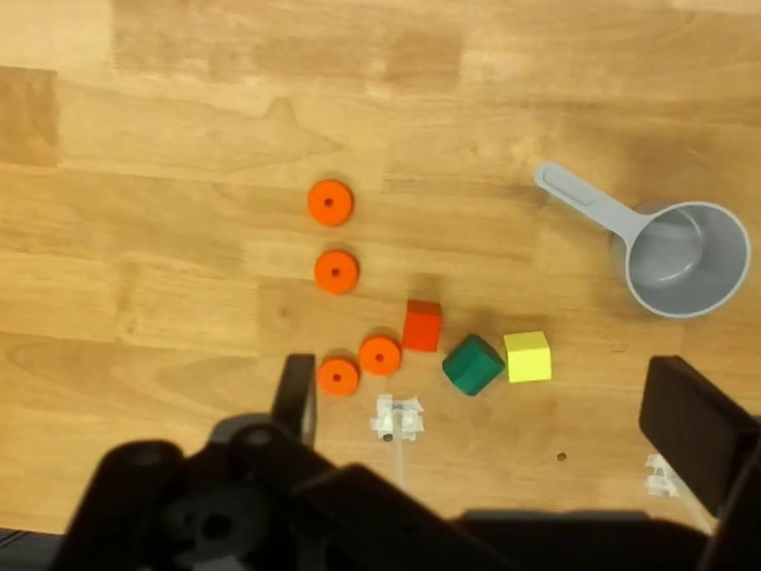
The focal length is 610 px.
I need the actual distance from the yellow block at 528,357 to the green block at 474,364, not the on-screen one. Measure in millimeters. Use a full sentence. The 3D distance between the yellow block at 528,357 and the green block at 474,364 comes to 46 mm.
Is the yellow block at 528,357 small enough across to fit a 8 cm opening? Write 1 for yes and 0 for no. 1
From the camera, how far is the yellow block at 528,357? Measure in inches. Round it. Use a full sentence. The yellow block at 528,357 sits 20 in from the camera.
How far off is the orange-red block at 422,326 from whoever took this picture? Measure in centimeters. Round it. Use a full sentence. The orange-red block at 422,326 lies at roughly 50 cm from the camera.
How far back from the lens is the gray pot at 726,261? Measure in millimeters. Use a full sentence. Looking through the camera, the gray pot at 726,261 is about 462 mm away.
